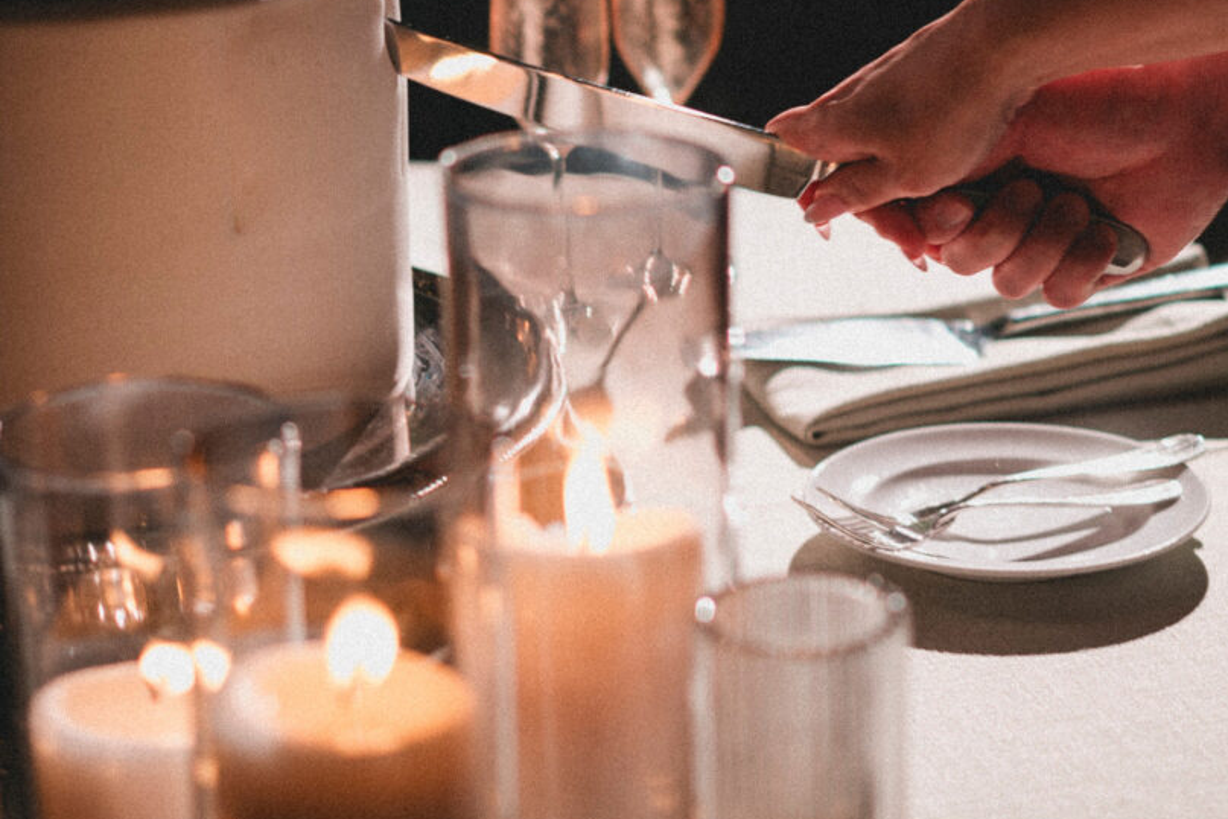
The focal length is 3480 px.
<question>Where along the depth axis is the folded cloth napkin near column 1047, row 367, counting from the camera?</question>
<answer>1.319 m</answer>
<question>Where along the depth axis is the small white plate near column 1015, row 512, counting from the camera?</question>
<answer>1.204 m</answer>
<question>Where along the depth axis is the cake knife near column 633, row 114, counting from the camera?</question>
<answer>1.236 m</answer>
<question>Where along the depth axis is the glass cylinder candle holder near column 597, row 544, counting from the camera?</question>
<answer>0.938 m</answer>
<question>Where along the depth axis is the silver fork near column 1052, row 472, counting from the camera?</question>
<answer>1.207 m</answer>
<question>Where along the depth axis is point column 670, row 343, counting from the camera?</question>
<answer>0.975 m</answer>
